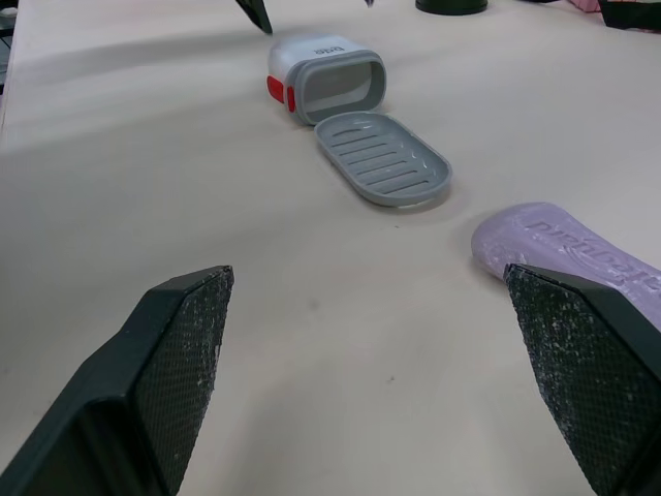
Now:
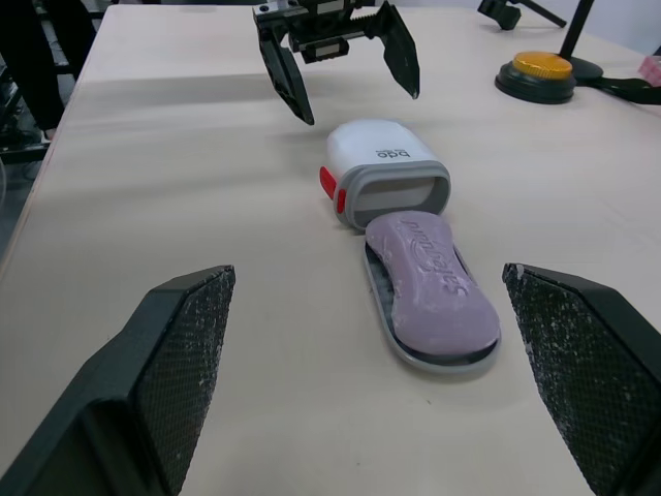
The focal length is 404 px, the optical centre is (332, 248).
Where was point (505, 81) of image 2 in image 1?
[425, 1]
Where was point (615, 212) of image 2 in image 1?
[533, 82]
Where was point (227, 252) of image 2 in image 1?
[197, 160]
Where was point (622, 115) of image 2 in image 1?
[532, 13]
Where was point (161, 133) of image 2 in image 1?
[108, 88]
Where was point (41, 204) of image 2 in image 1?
[6, 157]
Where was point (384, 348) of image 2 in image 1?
[352, 199]
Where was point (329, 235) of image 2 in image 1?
[287, 133]
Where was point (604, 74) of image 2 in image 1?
out of view
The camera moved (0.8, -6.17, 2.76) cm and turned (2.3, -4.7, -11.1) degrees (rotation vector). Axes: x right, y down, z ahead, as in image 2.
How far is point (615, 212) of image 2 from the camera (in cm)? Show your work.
Match in image 1: (533, 82)
Lens distortion: small
With the camera's turn undone = (533, 82) rotated by (-2.3, 4.7, 11.1) degrees = (601, 139)
Shift in y = 139 − 212 = -73 px
Pixels from centre = 139 − 248 = -109 px
Depth = (focal length × move down − pixels from centre × move ahead) ÷ shift = (404 × (-6.17) − (-109) × 2.76) ÷ (-73) = (-2492.68 − (-300.84)) ÷ (-73) = -2191.84 ÷ (-73) = 30.0 cm
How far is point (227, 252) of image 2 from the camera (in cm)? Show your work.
Match in image 1: (197, 160)
Lens distortion: small
With the camera's turn undone = (197, 160) rotated by (-2.3, 4.7, 11.1) degrees = (251, 158)
Shift in y = 158 − 252 = -94 px
Pixels from centre = 158 − 248 = -90 px
Depth = (focal length × move down − pixels from centre × move ahead) ÷ shift = (404 × (-6.17) − (-90) × 2.76) ÷ (-94) = (-2492.68 − (-248.4)) ÷ (-94) = -2244.28 ÷ (-94) = 23.9 cm
